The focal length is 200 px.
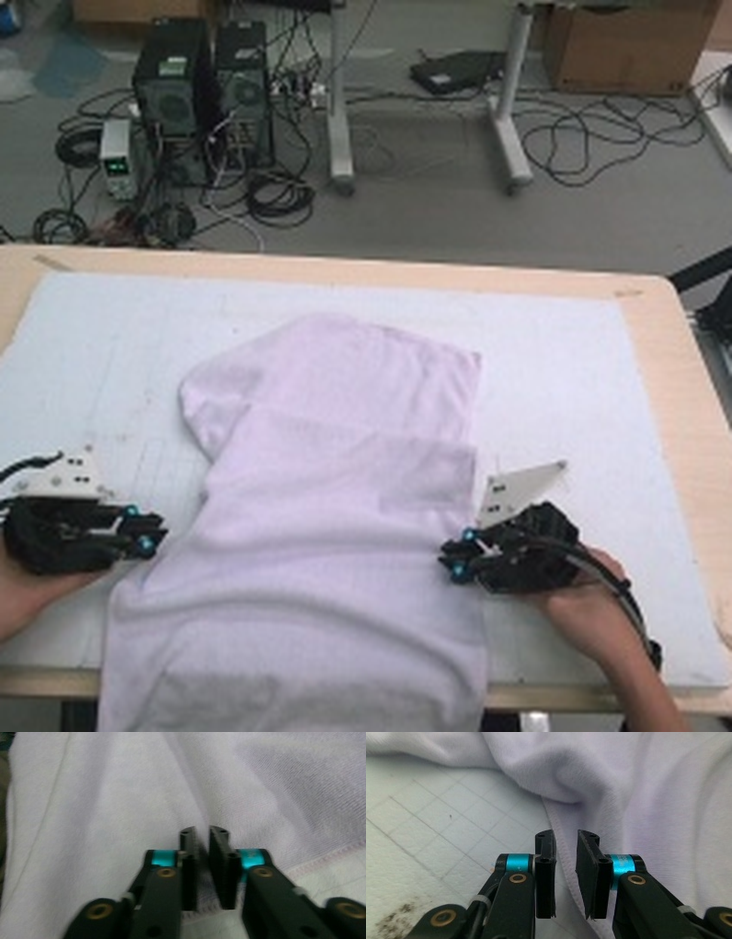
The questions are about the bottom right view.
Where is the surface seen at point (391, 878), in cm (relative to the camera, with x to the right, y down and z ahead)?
(-8.9, 2.4, 11.1)

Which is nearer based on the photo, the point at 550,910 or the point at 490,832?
the point at 550,910

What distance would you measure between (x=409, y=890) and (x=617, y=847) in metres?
0.119

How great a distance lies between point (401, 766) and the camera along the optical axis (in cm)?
15.0

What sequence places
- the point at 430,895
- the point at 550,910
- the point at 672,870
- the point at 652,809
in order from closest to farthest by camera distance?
the point at 550,910, the point at 430,895, the point at 672,870, the point at 652,809

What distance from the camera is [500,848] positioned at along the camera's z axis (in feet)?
0.424

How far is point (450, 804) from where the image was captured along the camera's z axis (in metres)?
0.140

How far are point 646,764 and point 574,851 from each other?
0.417 feet

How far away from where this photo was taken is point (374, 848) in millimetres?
117

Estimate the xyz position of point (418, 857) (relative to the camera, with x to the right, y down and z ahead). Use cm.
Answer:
(-7.9, 1.3, 11.8)

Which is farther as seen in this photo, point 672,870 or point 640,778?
point 640,778

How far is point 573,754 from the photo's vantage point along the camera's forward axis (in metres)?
0.114

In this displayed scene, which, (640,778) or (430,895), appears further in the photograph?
(640,778)

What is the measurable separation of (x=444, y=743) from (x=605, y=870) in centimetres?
15.5

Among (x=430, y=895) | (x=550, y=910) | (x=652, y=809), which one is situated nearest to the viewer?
(x=550, y=910)

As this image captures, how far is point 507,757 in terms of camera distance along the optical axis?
0.145 metres

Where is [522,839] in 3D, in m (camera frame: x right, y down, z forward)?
(-0.018, 0.003, 0.135)

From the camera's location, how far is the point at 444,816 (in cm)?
13.5

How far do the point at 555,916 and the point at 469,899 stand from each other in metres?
0.050

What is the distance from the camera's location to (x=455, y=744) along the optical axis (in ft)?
0.513

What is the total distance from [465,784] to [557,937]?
124 millimetres

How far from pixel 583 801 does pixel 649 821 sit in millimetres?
58

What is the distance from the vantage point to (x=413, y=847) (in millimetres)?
121
